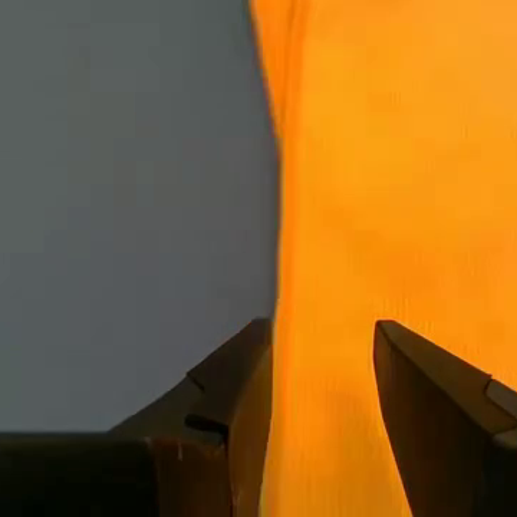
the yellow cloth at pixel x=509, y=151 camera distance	16 centimetres
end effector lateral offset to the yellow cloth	7 centimetres to the right
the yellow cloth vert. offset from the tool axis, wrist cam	3 centimetres up
